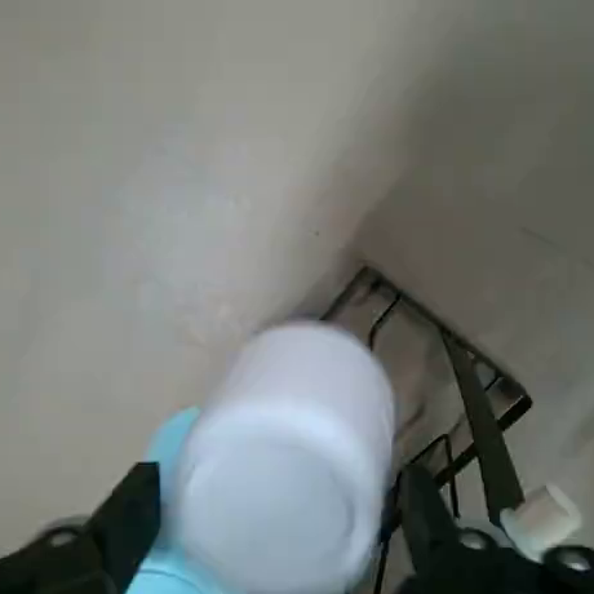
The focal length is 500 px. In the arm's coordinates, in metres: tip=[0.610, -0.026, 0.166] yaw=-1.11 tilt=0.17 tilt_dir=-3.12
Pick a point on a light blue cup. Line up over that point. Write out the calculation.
Light blue cup: pixel (172, 588)
Going straight down, the gripper lands at: (284, 479)
Gap right in the picture: about -0.037 m
Gap up in the picture: about -0.039 m
Picture right, in the arm's axes = (cos(yaw), sin(yaw)) = (cos(-1.11), sin(-1.11)) = (0.445, -0.896)
Picture up, in the arm's axes = (-sin(yaw), cos(yaw)) = (0.896, 0.445)
Move = gap right * picture right + gap up * picture up = -0.037 * (0.445, -0.896) + (-0.039) * (0.896, 0.445) = (-0.051, 0.016) m
Goal = tip + move = (0.610, -0.026) + (-0.051, 0.016) = (0.559, -0.010) m
Length of the move = sqrt((-0.051)^2 + 0.016^2) = 0.053 m
Lined up before the move (within 0.02 m)? 0.053 >= 0.02, so no
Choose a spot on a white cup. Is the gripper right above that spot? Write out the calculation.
White cup: pixel (287, 457)
Going straight down, the gripper lands at: (284, 479)
Gap right in the picture: about 0.001 m
Gap up in the picture: about 0.009 m
Picture right, in the arm's axes = (cos(yaw), sin(yaw)) = (cos(-1.11), sin(-1.11)) = (0.445, -0.896)
Picture up, in the arm's axes = (-sin(yaw), cos(yaw)) = (0.896, 0.445)
Move = gap right * picture right + gap up * picture up = 0.001 * (0.445, -0.896) + 0.009 * (0.896, 0.445) = (0.009, 0.003) m
Goal = tip + move = (0.610, -0.026) + (0.009, 0.003) = (0.619, -0.023) m
Length of the move = sqrt(0.009^2 + 0.003^2) = 0.009 m
Lined up (within 0.02 m)? 0.009 < 0.02, so yes
